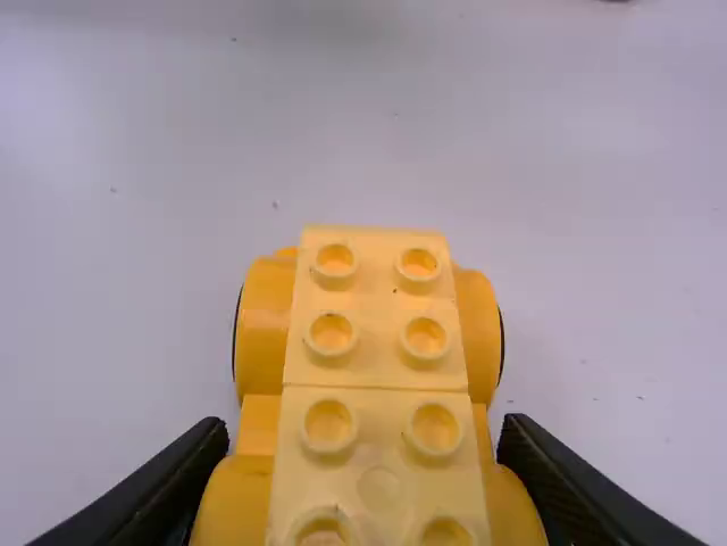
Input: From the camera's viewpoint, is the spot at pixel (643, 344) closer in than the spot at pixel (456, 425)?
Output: No
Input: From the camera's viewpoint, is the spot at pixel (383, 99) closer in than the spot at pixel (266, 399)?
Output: No
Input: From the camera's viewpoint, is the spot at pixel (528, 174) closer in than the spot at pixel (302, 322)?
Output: No
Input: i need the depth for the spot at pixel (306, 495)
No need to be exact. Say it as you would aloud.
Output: Sixty-five millimetres
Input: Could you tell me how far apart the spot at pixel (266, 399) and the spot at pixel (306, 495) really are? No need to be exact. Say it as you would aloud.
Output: Twenty-nine millimetres
